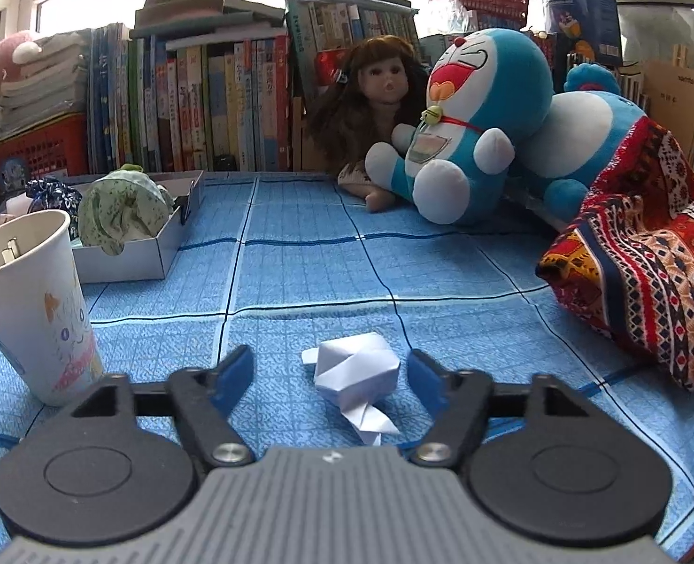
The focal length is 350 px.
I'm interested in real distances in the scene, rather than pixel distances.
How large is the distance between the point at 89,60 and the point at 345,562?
2.203 feet

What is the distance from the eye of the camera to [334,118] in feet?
1.45

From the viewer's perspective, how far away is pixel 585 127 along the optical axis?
0.887 feet

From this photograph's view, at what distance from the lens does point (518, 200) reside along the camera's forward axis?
1.260 feet

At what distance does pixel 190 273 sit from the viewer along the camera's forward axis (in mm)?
256

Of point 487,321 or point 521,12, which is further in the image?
point 521,12

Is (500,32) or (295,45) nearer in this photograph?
(500,32)

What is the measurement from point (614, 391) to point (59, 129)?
2.466 feet

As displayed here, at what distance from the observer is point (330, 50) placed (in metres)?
0.49

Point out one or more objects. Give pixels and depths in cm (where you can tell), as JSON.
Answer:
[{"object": "doll", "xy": [375, 91], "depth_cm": 41.2}, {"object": "paper cup", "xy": [33, 297], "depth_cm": 10.7}, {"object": "box", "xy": [122, 265], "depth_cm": 23.2}, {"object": "green cloth", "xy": [122, 213], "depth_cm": 23.4}, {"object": "red patterned cloth", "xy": [643, 251]}, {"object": "Doraemon plush", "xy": [474, 124], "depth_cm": 30.4}]

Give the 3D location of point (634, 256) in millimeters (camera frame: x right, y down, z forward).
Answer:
(194, -14, 176)

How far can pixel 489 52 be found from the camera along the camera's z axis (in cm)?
26.4

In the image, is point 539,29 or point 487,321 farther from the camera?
point 539,29

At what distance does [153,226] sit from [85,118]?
0.40 meters

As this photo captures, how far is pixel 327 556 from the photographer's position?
0.04 meters

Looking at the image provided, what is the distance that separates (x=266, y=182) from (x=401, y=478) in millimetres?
476

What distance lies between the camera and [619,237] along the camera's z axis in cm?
20.3

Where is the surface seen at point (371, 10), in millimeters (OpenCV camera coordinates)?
(48, -470, 472)
